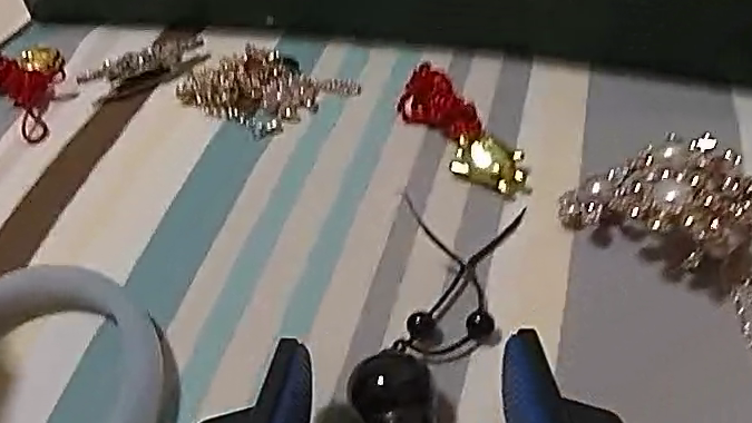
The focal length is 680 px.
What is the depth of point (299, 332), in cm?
14.5
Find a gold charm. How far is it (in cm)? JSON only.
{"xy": [488, 164], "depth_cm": 17.1}
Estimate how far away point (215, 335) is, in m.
0.146
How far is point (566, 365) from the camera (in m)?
0.134
